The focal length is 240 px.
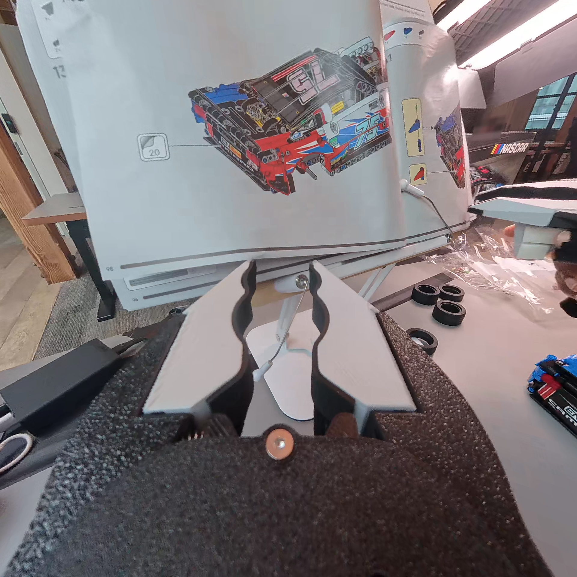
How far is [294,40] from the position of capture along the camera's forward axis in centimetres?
17.9

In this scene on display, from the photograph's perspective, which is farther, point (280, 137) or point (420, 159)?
point (420, 159)

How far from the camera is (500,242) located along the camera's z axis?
0.509m

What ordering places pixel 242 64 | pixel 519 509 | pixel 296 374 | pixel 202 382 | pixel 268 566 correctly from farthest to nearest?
pixel 296 374, pixel 519 509, pixel 242 64, pixel 202 382, pixel 268 566

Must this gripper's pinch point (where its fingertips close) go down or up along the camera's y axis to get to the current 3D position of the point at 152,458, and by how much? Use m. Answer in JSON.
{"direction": "down", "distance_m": 0.049}

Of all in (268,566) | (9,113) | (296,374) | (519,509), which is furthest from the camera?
(9,113)

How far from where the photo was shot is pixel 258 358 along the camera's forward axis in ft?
1.092

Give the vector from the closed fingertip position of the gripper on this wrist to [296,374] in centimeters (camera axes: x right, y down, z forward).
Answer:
(1.0, 12.4, 15.8)

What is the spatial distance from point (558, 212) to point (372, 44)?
0.205m

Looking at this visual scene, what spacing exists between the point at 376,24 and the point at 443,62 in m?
0.092

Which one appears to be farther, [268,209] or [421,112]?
[421,112]

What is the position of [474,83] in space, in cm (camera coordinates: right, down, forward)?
(36.2, -39.9, 47.1)

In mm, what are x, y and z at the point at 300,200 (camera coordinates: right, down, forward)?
(9, -68, 186)

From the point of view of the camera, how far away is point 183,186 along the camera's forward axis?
0.160 m

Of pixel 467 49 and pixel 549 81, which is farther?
pixel 549 81

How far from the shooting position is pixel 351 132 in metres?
0.194

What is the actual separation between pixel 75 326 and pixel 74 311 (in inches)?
7.48

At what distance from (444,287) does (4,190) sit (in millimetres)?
2488

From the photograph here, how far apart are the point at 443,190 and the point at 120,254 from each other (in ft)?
0.961

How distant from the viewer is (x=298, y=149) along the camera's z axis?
7.24 inches

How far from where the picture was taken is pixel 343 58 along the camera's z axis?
18.7 cm

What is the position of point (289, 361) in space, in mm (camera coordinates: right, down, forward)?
(2, 99, 329)

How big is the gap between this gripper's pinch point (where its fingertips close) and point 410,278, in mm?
452

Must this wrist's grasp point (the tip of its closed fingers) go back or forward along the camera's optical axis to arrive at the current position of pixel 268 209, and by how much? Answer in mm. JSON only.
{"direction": "forward", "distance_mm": 26}

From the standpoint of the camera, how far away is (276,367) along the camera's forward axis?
320 mm

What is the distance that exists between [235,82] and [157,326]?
0.357 metres

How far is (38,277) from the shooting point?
2.022 m
